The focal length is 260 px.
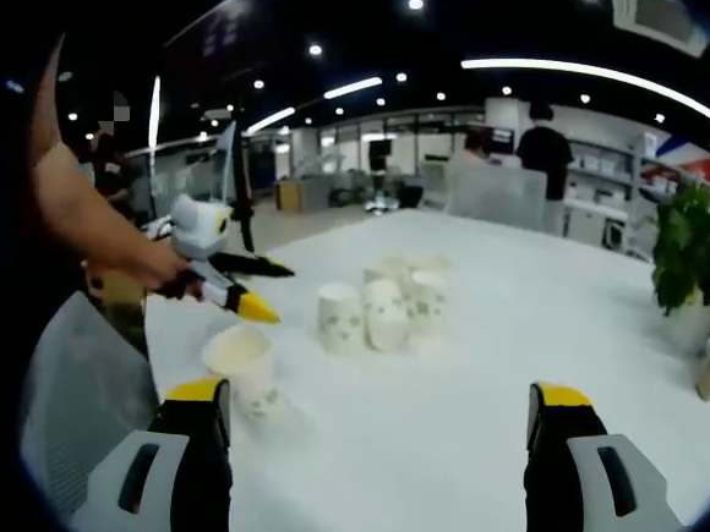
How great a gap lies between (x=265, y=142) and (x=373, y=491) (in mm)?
6438

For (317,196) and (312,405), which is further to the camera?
(317,196)

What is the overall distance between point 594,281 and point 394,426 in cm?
62.2

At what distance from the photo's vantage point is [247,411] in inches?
8.69

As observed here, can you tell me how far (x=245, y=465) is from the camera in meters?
0.177

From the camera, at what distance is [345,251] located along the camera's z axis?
73.2cm

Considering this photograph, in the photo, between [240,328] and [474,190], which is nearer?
[240,328]

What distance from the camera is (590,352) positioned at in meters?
0.253

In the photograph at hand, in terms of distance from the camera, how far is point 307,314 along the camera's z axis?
0.435 meters

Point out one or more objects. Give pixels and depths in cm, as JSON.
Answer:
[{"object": "white tabletop", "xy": [485, 340], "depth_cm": 33.1}]

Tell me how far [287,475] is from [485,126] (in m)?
3.200

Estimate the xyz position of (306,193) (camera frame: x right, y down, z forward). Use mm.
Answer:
(-1012, -1490, 5166)

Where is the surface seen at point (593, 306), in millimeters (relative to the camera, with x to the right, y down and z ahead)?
(485, 82, 359)

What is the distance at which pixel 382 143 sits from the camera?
175.20 inches

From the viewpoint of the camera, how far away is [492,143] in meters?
2.420

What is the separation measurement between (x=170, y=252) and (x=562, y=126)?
5.412m

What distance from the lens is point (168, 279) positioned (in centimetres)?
27.1

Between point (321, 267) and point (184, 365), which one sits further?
point (321, 267)
